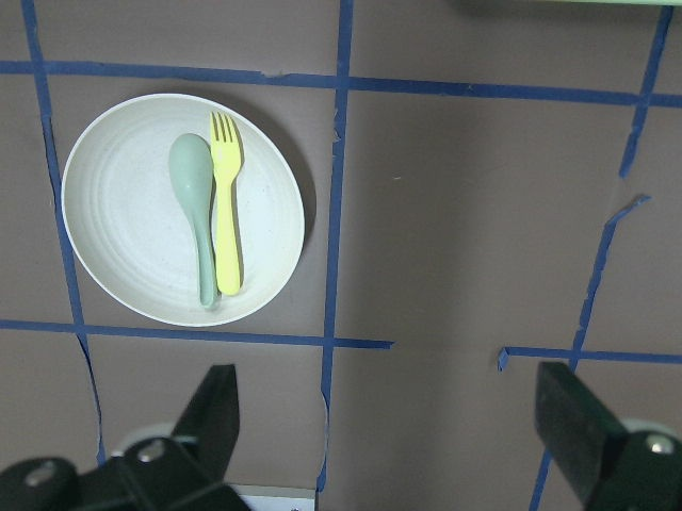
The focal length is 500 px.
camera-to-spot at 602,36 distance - 14.8 inches.
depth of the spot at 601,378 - 19.3 inches.
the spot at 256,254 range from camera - 17.5 inches.
